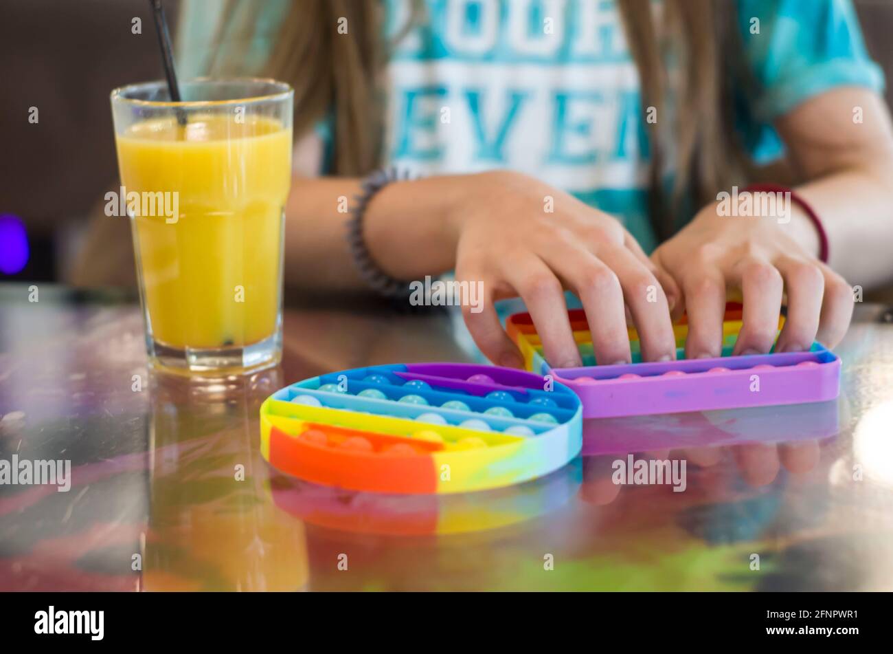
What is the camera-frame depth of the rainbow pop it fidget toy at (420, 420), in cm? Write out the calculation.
Opposite edges: (260, 428), (582, 428)
Actual size across the view ≈ 16.4 cm
Size in pixels = 582 − 260 = 322 px
Focal length ≈ 970 px
Depth = focal length × actual size ÷ size in pixels = 970 × 16.4 ÷ 322 = 49.4 cm
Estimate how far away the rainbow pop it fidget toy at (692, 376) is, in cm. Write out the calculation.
Opposite edges: (526, 368), (835, 355)
Actual size across the view ≈ 18.3 cm
Size in pixels = √((835 − 526)² + (368 − 355)²) = 309 px
Depth = focal length × actual size ÷ size in pixels = 970 × 18.3 ÷ 309 = 57.4 cm
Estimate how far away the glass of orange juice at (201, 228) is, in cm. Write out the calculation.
Opposite edges: (201, 79), (201, 374)
Actual size across the view ≈ 20.1 cm
Size in pixels = 374 − 79 = 295 px
Depth = focal length × actual size ÷ size in pixels = 970 × 20.1 ÷ 295 = 66.1 cm
